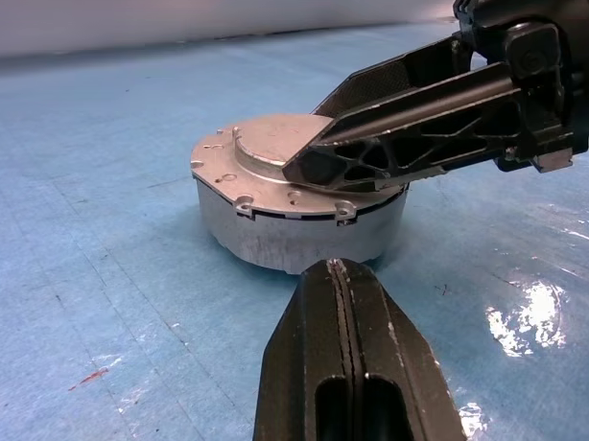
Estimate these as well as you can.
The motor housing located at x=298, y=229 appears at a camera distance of 13.1 centimetres.
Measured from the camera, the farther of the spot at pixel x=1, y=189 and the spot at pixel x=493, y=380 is the spot at pixel x=1, y=189.
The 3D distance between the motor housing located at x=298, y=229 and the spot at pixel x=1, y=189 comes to 17.3 centimetres.
